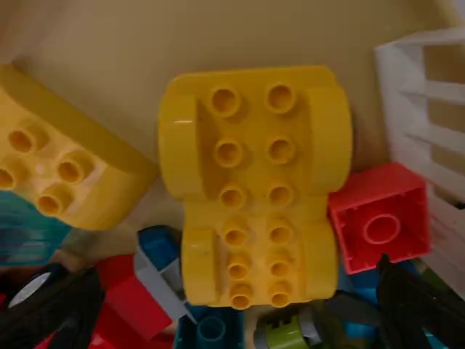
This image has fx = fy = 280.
Slicing the image top to bottom at a point between the yellow block near (66, 161) and the red block near (381, 222), would the yellow block near (66, 161) be in the left or right half?
Answer: left
If I put my fingers on the right side of the red block near (381, 222), from the camera's view, are they between the red block near (381, 222) and the yellow block near (66, 161)?
Answer: no
